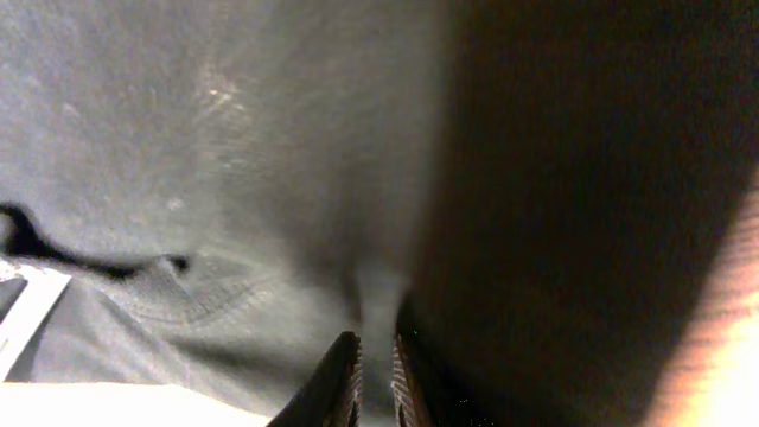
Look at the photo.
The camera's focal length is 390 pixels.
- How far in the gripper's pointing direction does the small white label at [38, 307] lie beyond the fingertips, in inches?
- About 1.9 inches
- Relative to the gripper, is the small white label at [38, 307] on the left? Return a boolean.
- True
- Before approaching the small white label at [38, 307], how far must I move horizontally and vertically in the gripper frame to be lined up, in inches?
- Left 5.2 inches, down 1.0 inches
